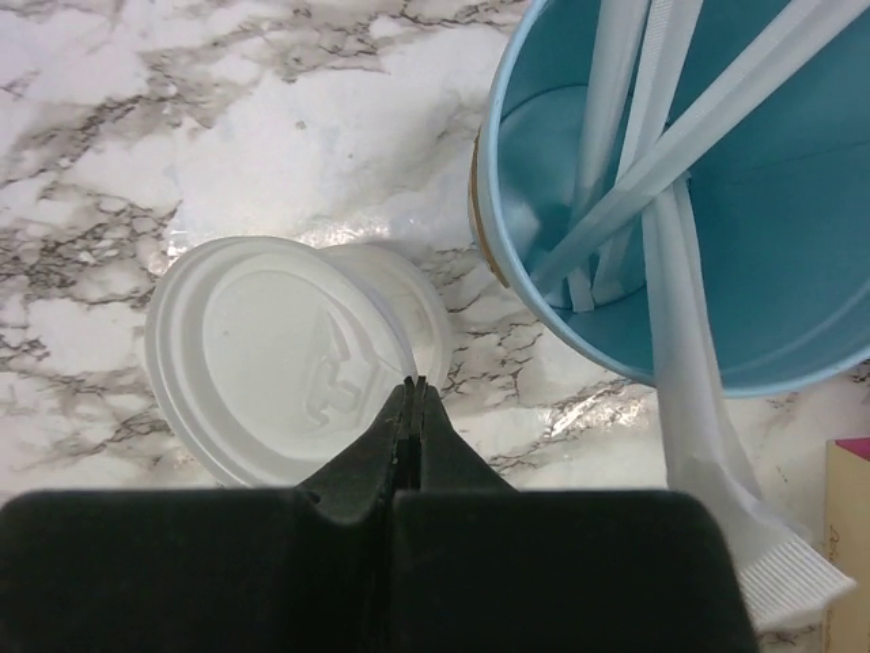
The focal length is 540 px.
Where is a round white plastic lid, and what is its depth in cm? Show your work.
Pixel: (271, 354)
Edge pixels: (184, 444), (337, 269)
Size in the image = √((337 − 184)² + (444 − 269)²) = 232 px
True size ≈ 7.6 cm
Depth = focal length × true size / size in the image = 540 × 7.6 / 232 = 17.7 cm
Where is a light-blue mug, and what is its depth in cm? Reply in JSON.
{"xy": [761, 245], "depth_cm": 16.9}
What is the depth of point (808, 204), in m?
0.16
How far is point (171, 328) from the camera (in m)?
0.17
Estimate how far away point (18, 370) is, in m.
0.28
